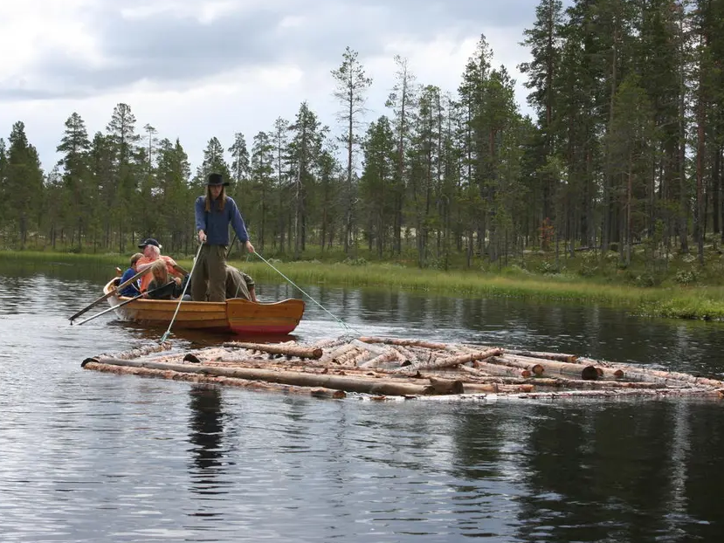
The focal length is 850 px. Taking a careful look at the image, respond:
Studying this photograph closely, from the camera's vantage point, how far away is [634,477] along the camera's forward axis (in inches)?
360

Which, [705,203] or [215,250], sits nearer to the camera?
[215,250]

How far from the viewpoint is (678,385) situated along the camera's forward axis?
1500 cm

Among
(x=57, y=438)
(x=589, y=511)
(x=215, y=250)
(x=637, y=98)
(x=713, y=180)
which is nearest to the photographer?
(x=589, y=511)

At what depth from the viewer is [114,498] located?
7749 mm

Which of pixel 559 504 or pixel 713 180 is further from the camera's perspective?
pixel 713 180

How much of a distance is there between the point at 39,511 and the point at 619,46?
58.8 metres

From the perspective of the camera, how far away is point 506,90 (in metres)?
62.5

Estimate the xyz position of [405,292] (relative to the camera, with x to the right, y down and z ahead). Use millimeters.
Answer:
(2362, 1111, 46398)

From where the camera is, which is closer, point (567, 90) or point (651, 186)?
point (651, 186)

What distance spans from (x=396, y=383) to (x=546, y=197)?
63888 millimetres

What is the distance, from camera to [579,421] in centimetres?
1193

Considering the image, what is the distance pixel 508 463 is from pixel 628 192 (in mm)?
46745

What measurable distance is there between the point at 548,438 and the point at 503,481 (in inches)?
83.6

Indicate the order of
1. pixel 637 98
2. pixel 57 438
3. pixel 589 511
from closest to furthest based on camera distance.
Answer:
pixel 589 511, pixel 57 438, pixel 637 98

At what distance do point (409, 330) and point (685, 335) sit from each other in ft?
28.3

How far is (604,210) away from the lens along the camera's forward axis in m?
61.0

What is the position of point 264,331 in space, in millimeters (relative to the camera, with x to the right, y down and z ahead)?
(-2508, 1533, 21849)

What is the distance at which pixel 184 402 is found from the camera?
1220cm

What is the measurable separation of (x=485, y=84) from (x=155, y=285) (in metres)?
43.6

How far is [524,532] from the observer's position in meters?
7.25

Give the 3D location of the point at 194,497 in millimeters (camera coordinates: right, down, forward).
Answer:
(-1549, 2084, 7869)

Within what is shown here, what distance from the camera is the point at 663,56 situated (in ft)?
193
